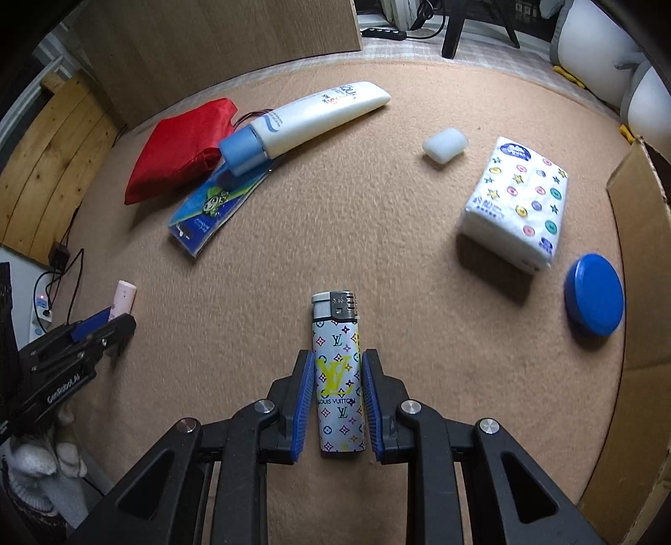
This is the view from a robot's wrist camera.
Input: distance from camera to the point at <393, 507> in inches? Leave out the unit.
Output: 4.0
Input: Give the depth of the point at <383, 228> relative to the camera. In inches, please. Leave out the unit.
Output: 5.8
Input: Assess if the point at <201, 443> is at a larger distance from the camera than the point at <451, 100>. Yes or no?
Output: No.
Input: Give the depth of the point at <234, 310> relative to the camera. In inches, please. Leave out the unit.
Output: 6.1
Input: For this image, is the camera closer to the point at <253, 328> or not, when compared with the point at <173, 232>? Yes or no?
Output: Yes.
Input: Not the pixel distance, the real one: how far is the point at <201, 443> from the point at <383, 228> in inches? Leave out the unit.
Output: 5.4
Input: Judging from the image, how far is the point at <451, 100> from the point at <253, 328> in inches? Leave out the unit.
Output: 9.6
